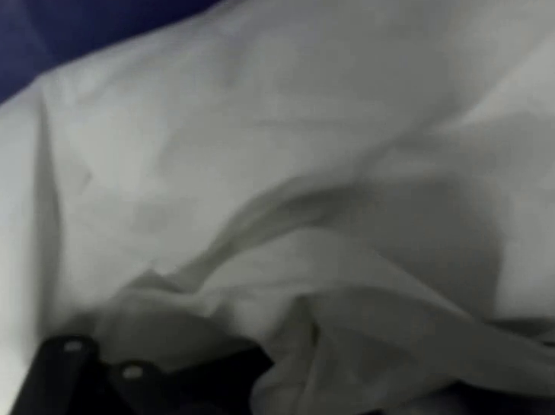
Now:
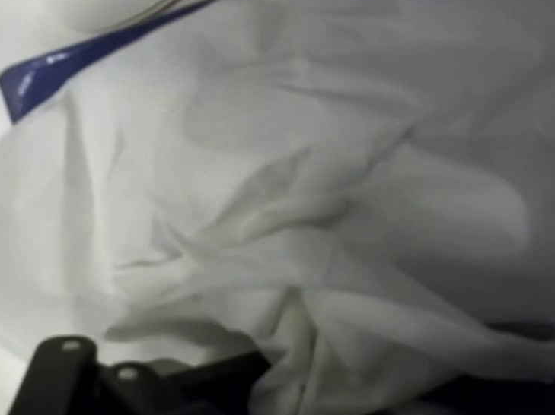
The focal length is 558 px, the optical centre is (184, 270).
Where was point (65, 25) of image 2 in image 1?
out of view
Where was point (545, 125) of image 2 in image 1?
out of view
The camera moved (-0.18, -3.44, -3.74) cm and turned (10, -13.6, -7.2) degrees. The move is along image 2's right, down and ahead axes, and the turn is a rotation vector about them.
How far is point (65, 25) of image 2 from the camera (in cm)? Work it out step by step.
Match in image 1: out of view, so can't triangulate
Estimated depth ≈ 17.9 cm
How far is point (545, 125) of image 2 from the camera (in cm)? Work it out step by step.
Match in image 1: out of view, so can't triangulate
Estimated depth ≈ 12.4 cm
